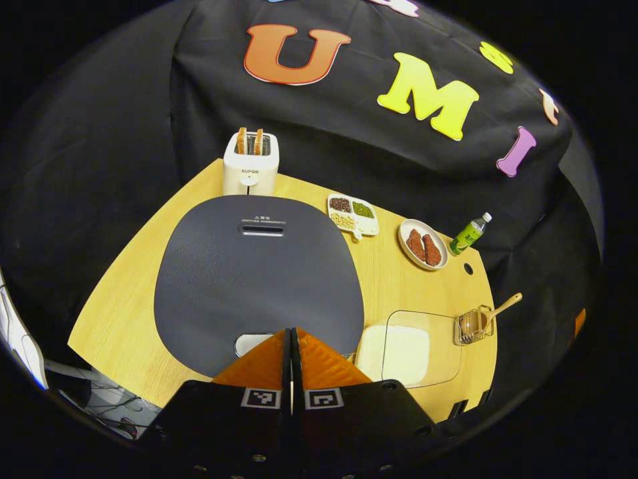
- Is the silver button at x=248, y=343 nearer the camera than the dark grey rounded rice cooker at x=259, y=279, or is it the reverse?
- The silver button
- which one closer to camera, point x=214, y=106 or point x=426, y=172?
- Point x=214, y=106
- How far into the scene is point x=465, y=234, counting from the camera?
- 0.552 meters
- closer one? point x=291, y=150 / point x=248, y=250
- Point x=248, y=250
